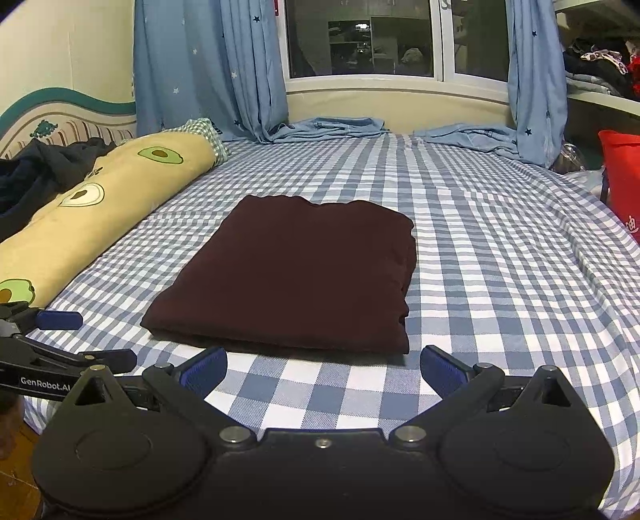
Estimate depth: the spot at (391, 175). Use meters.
0.732 meters

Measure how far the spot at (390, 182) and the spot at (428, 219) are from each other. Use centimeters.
21.2 centimeters

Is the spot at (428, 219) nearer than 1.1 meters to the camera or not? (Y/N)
Y

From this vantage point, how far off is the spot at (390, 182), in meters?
0.687 meters

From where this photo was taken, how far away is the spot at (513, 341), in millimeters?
268 millimeters

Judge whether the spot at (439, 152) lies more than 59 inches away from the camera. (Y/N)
N

